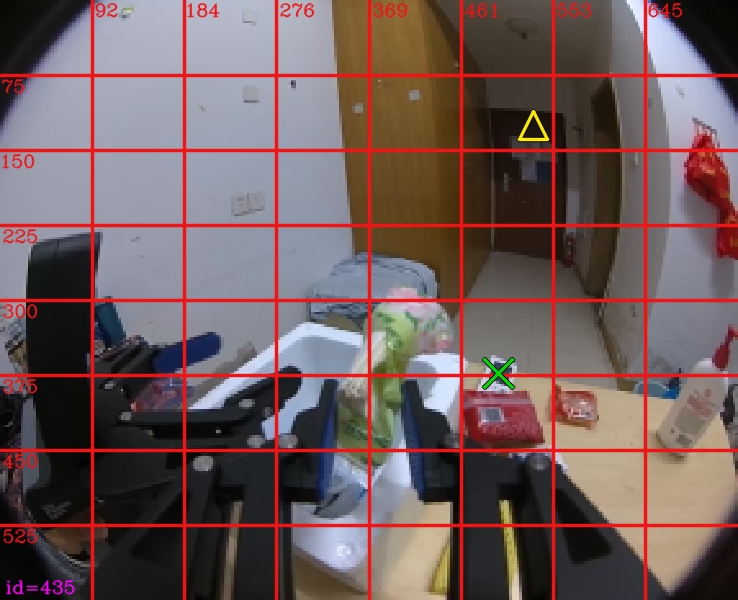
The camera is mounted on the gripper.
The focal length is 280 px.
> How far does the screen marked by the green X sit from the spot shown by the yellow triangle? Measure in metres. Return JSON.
{"answer_m": 3.90}
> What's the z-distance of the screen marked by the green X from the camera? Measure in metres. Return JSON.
{"answer_m": 0.40}
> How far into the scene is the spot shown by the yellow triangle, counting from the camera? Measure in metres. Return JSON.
{"answer_m": 2.61}
